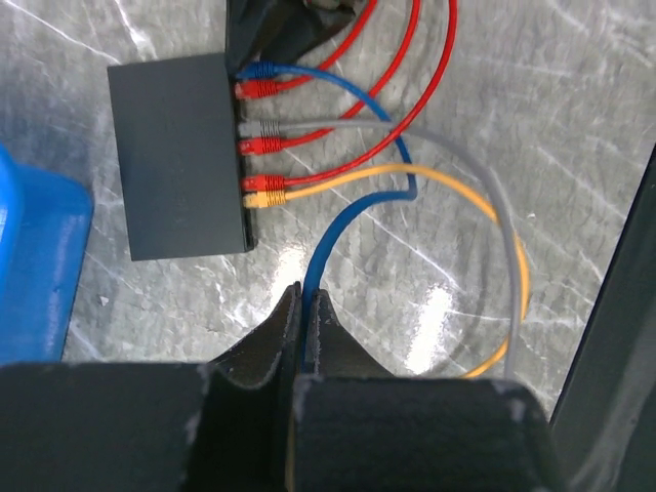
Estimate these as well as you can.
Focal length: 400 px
**What is the distance between point (466, 83) and point (119, 231), measured point to point? In millimeters, please. Digits only.**
324

**Give me the range from the camera to point (122, 147). In millimeters, please. Digits only.**
321

**camera to point (285, 207) distance pls
In millimeters, please. Digits only.**
344

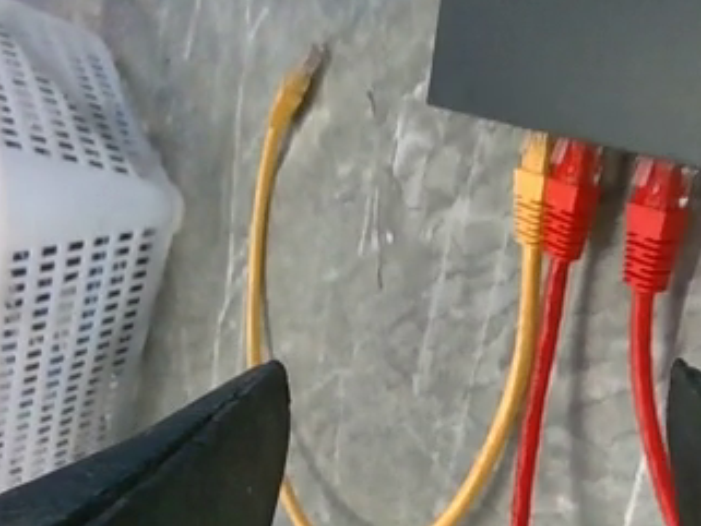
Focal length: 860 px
**What is the distance between point (411, 437) and point (599, 223), measured point to point? In millimeters, please. Digits only.**
125

**Give me the range from the camera to point (599, 88). In millimeters, please. Digits only.**
203

**camera to point (411, 437) distance pls
In millimeters, please. Digits only.**
323

